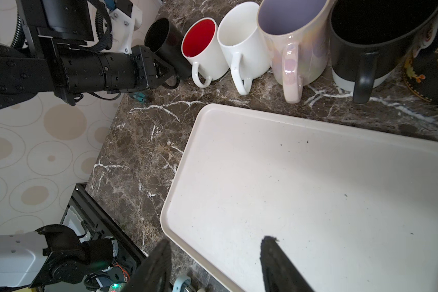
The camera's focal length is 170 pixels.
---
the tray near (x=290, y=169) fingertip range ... 0.21 metres
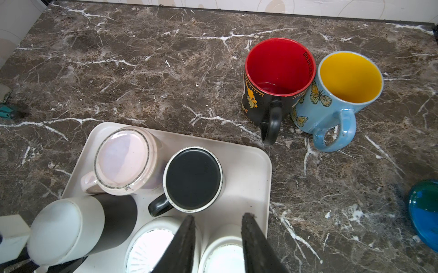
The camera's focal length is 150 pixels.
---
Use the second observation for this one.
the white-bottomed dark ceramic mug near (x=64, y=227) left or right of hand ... Left
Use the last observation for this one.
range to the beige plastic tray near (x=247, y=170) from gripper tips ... 0.20 metres
